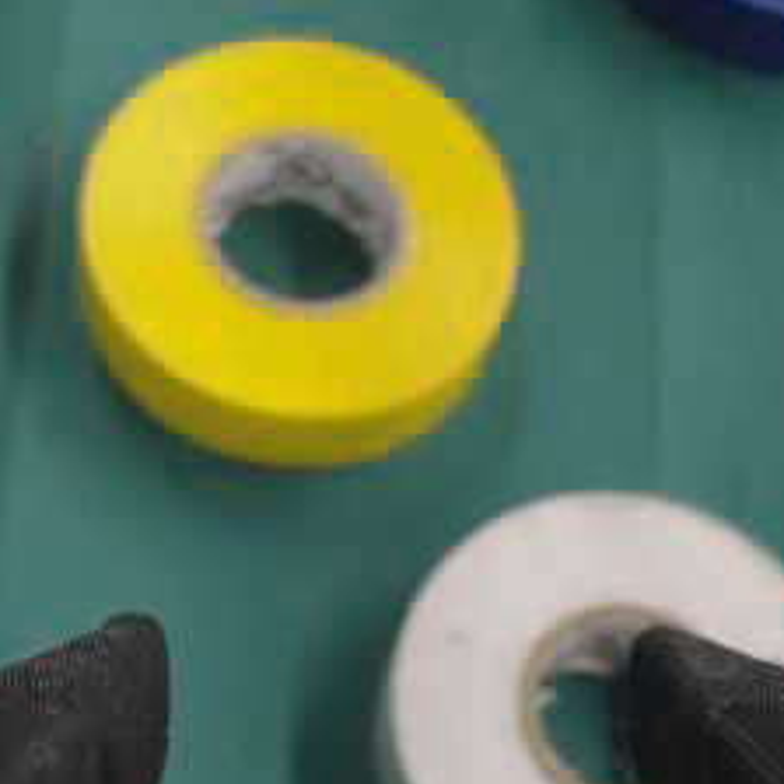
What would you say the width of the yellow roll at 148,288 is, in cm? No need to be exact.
I'd say 7cm.
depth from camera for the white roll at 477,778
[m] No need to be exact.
Estimated at 0.31m.
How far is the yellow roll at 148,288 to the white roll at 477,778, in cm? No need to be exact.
Around 9cm.
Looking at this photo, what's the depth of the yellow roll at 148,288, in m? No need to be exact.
0.33m, roughly.
